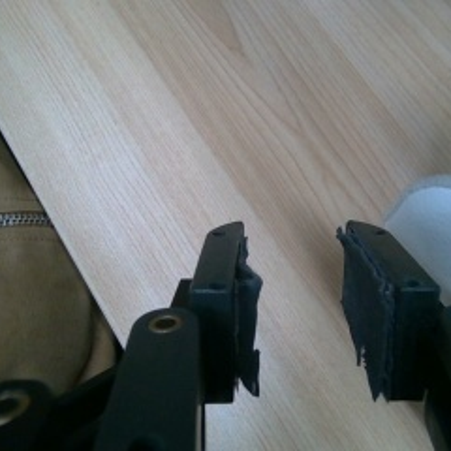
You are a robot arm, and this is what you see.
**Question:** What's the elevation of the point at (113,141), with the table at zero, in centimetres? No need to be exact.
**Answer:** around 0 cm

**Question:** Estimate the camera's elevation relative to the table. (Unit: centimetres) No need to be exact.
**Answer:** around 18 cm

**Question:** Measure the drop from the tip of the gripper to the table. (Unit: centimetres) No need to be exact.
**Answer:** around 6 cm

